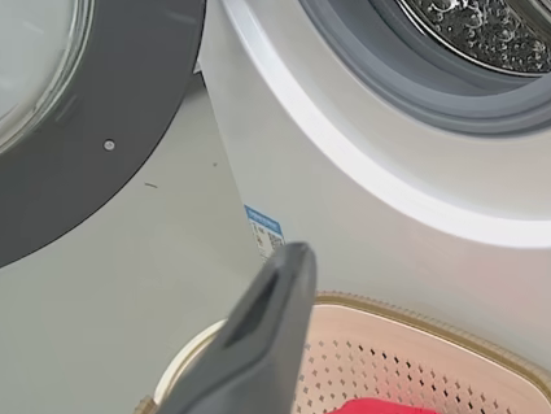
Which of these is closer to the viewer: point (x=205, y=231) or the door at (x=143, y=62)?
Options: the door at (x=143, y=62) | point (x=205, y=231)
=> the door at (x=143, y=62)
In this picture, how far from the camera is point (x=157, y=252)?
Options: 53.2 centimetres | 319.9 centimetres | 96.8 centimetres | 175.9 centimetres
=> 96.8 centimetres
State how much farther from the camera point (x=173, y=244) is than point (x=12, y=243).
Options: 67.9 centimetres | 46.4 centimetres
=> 46.4 centimetres
Say the depth of point (x=480, y=97).
Options: 39.8 centimetres | 74.3 centimetres
=> 39.8 centimetres
Point (x=329, y=393) and point (x=539, y=318): which is further from the camera?
Options: point (x=329, y=393) | point (x=539, y=318)
=> point (x=329, y=393)
